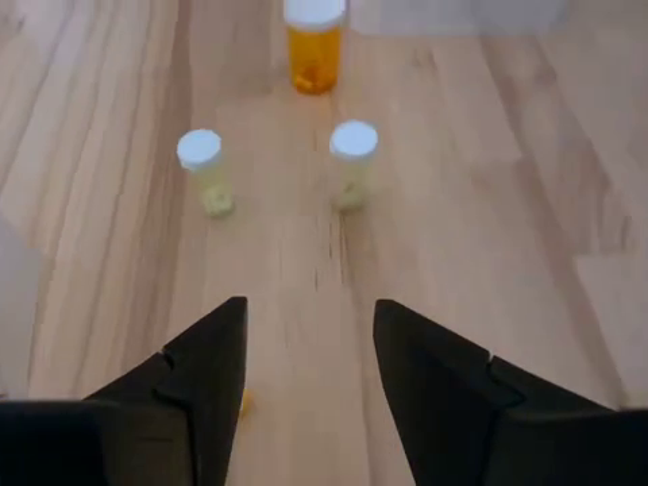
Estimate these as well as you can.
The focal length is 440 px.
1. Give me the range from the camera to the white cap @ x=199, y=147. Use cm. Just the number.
26.0
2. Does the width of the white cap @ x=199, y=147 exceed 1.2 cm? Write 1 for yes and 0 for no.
1
